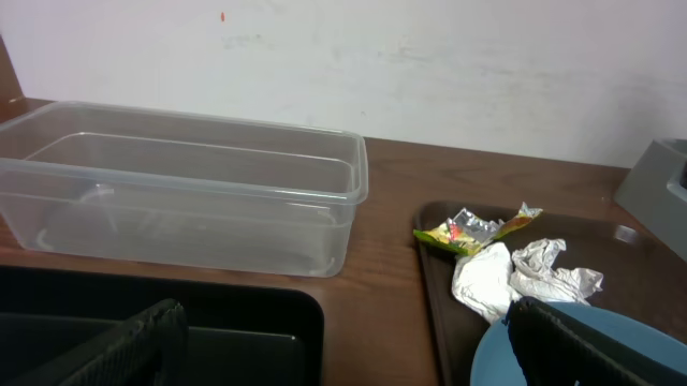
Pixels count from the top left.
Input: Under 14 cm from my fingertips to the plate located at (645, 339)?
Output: nope
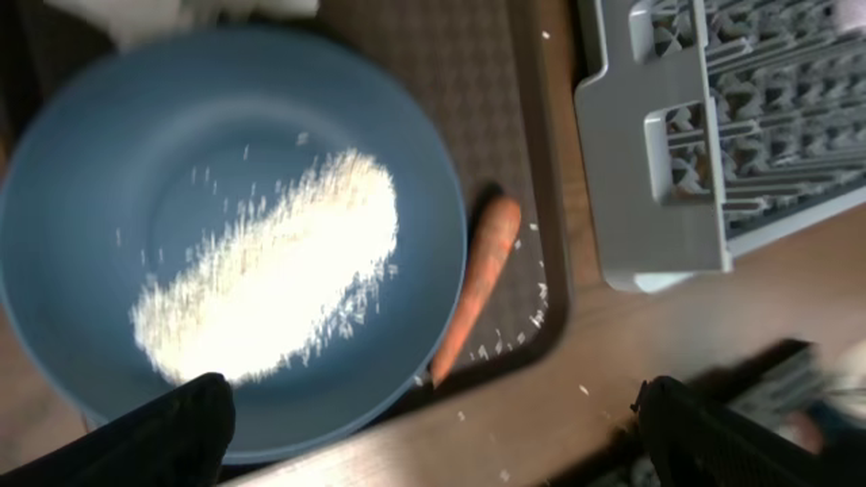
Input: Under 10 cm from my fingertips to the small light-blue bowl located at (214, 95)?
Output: nope
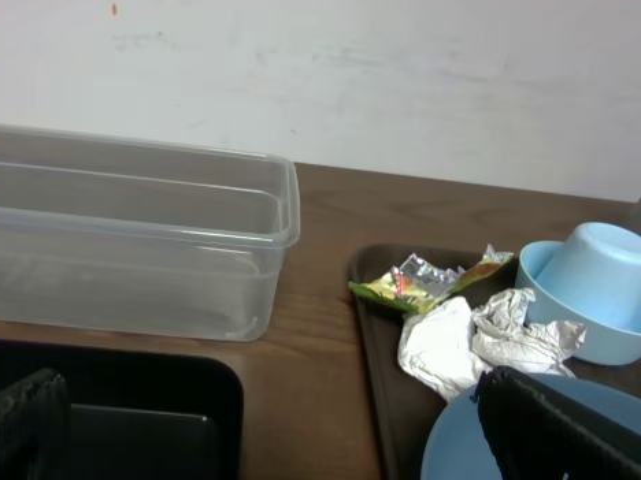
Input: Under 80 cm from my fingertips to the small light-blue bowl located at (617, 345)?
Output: yep
